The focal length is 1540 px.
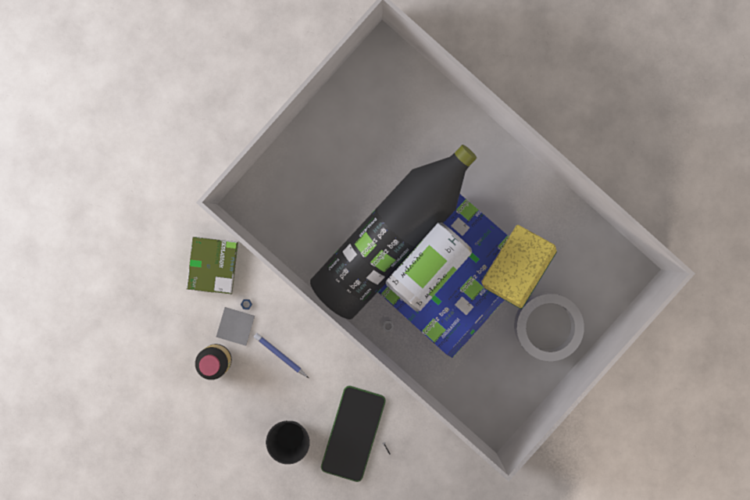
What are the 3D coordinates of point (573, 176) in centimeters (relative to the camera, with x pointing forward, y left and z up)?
(226.1, -29.2, 10.7)

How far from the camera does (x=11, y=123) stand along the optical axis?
2415 mm

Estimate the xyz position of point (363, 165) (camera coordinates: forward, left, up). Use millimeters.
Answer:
(2414, 18, 133)

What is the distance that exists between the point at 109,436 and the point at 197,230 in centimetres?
35.3

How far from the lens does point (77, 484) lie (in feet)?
7.96

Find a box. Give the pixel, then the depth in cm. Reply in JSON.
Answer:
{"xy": [212, 266], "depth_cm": 239.1}

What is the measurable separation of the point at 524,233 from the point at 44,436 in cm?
81.9

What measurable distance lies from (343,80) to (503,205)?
1.048 ft

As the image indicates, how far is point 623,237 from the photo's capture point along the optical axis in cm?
241.6

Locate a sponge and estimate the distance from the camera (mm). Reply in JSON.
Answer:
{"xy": [519, 266], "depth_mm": 2280}

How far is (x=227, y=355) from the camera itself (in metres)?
2.38

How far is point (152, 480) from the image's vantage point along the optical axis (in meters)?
2.42

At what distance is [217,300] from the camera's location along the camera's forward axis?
7.941ft

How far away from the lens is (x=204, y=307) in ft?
7.94

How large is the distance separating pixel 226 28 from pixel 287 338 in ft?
1.63

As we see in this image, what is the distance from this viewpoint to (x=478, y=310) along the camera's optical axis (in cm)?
231.7
